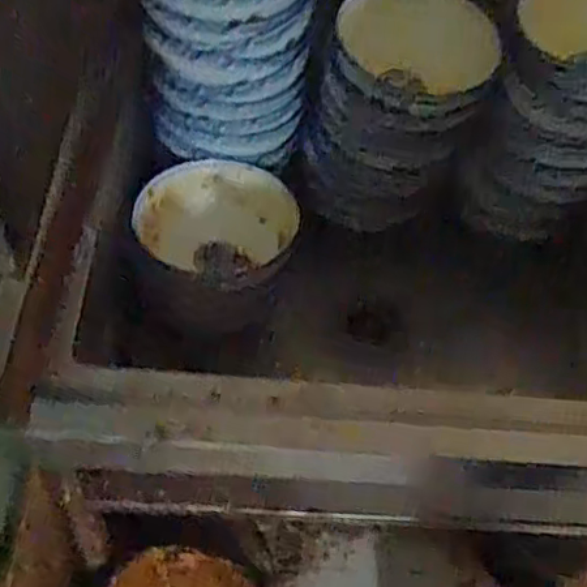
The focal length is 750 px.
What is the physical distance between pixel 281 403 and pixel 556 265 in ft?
2.194

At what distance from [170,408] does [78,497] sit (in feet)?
0.956

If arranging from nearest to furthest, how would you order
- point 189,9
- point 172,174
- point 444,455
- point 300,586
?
1. point 444,455
2. point 189,9
3. point 172,174
4. point 300,586

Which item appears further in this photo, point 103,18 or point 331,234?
point 331,234

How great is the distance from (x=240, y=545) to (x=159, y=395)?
29.28 inches

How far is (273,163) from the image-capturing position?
100.5cm

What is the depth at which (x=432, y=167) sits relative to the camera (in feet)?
3.301

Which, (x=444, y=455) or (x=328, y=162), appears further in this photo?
(x=328, y=162)

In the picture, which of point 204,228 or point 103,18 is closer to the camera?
point 103,18

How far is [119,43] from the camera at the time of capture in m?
0.886

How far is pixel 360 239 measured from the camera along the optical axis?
43.53 inches

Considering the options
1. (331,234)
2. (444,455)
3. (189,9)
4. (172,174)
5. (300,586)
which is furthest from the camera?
(300,586)

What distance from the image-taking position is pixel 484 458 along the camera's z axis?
60.6cm

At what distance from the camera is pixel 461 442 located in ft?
2.006

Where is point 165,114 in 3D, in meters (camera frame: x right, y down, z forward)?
(-0.154, -0.211, 0.944)

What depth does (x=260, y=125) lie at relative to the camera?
960 mm

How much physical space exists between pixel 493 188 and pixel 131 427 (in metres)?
0.648

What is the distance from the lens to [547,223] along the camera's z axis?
1.081 m

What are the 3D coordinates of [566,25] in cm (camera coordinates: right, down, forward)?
(38.8, -37.3, 111.3)

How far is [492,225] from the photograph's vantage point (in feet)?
3.550

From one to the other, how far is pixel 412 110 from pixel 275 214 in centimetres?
21.5

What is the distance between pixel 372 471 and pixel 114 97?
22.09 inches

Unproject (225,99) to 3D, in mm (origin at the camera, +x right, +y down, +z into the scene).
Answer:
(-80, -224, 927)
